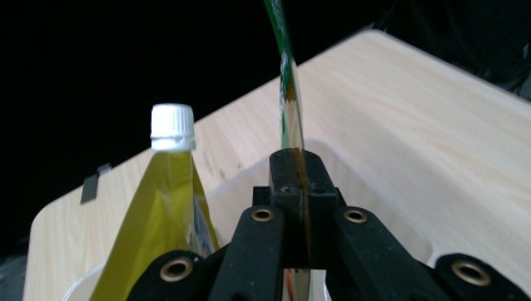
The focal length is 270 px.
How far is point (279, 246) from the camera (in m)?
0.06
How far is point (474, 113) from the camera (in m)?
0.32
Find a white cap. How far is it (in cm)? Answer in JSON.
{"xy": [172, 127], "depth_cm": 12.2}
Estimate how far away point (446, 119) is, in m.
0.32
